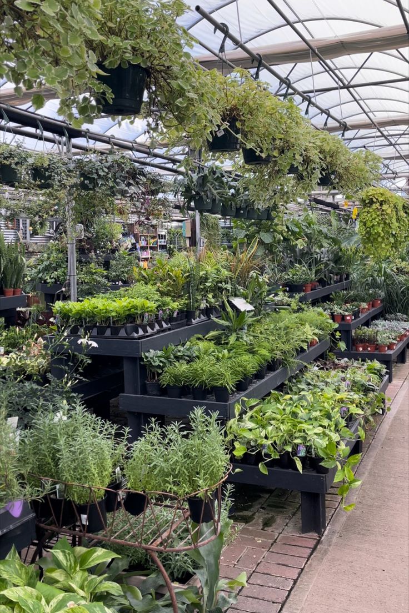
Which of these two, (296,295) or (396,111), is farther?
(396,111)

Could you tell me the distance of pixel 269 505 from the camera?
12.8 feet

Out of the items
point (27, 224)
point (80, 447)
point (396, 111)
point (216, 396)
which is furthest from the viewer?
point (27, 224)

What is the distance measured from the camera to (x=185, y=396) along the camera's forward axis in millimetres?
3549

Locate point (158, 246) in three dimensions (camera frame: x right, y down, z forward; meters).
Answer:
(-1.40, -1.83, 17.59)

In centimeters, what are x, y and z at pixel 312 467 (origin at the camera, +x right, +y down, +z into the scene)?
(65, 97, 350)

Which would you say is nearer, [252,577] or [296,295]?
[252,577]

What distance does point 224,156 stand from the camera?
144 inches

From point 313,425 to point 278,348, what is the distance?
2.59ft

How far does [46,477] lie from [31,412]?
52cm

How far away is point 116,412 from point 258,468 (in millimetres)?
2392

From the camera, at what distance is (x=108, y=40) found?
184 cm

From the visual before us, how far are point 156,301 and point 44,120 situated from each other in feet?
6.59

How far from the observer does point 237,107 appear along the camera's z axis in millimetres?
3143

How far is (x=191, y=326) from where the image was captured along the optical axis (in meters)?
4.37

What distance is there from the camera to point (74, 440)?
2.00 metres

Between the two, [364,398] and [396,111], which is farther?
[396,111]

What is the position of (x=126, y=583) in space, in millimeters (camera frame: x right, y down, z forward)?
(-283, 1004, 2096)

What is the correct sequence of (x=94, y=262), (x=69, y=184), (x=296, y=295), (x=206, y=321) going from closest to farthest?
1. (x=206, y=321)
2. (x=69, y=184)
3. (x=296, y=295)
4. (x=94, y=262)

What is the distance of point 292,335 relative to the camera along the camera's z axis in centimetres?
456

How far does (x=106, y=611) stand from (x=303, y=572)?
1.69 metres

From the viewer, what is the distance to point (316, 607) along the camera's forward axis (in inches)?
106

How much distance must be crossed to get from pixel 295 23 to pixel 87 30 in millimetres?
5902
